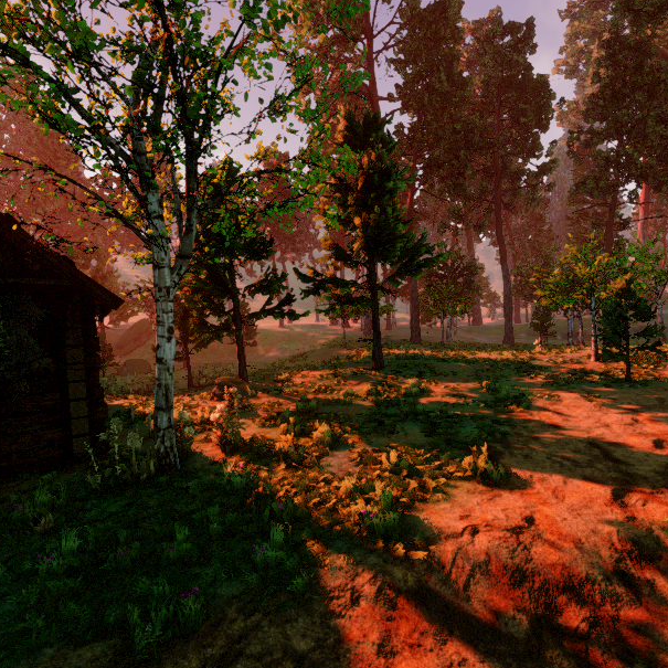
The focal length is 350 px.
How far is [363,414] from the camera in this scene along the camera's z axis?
33.8ft

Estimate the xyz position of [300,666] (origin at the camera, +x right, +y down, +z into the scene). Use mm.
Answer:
(-281, 2823, 2950)

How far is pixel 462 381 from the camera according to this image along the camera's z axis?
1342 cm

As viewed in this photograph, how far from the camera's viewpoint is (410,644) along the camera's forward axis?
3.22 m

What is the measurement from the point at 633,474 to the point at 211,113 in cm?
892

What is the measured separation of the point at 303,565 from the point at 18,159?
6.95 metres

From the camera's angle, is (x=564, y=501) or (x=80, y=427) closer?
(x=564, y=501)

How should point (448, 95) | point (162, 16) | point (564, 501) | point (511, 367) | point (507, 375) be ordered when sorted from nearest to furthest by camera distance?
point (162, 16)
point (564, 501)
point (507, 375)
point (511, 367)
point (448, 95)

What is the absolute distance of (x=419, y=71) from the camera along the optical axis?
28.8 m

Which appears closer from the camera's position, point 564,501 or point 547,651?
point 547,651

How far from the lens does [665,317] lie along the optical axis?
36.8 metres

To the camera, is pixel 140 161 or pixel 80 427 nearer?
pixel 140 161

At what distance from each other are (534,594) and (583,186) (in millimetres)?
36235

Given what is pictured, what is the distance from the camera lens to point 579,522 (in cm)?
458

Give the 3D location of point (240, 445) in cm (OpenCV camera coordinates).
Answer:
(-206, 246, 774)

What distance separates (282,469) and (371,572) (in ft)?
10.6

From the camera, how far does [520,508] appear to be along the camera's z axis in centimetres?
497

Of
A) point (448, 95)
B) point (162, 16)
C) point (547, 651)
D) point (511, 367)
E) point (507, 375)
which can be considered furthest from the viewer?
point (448, 95)

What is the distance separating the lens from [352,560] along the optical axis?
406cm

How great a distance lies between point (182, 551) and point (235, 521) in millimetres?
800

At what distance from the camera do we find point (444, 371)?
15.3 m

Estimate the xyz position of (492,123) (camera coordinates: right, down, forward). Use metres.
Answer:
(16.28, -21.54, 36.38)

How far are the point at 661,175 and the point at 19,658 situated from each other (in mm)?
36189
